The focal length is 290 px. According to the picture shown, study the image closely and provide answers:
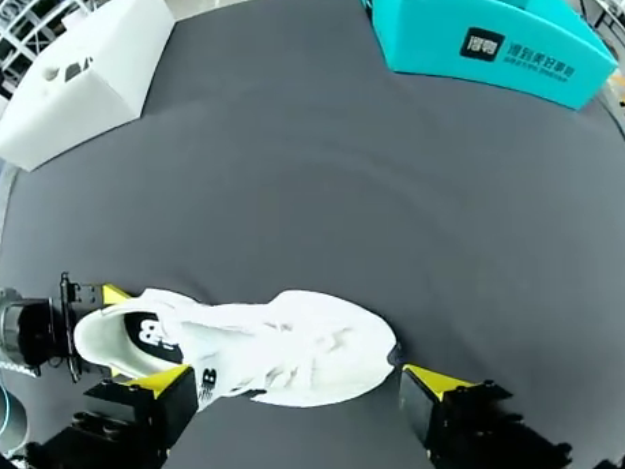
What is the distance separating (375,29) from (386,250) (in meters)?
0.368

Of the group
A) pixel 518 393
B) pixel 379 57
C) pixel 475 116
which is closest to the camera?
pixel 518 393

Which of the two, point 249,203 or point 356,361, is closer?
point 356,361

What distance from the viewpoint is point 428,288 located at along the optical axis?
277 mm

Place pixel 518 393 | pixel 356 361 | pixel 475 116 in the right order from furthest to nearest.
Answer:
pixel 475 116, pixel 518 393, pixel 356 361

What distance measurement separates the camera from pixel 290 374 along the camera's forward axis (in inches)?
8.23

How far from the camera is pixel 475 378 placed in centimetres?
24.7

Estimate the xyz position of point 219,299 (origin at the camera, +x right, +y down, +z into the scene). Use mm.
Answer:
(-100, 69, 292)

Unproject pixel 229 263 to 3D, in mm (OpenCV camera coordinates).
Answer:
(-91, 31, 302)

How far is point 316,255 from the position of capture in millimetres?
296

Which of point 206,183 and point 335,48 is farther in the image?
point 335,48

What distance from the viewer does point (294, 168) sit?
1.063 feet

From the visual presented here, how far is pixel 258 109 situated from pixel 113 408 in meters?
0.368

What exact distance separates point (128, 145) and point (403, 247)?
0.419 m

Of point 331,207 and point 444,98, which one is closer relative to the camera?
point 331,207

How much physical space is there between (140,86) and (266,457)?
0.569 metres

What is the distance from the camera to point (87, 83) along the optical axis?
26.7 cm

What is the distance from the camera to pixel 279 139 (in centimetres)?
33.6

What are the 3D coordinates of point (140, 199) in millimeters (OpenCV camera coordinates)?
(-231, -53, 337)

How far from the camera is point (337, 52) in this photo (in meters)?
0.371

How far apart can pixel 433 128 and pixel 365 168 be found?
0.368ft

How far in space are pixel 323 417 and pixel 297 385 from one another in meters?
0.082

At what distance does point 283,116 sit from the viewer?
1.132ft
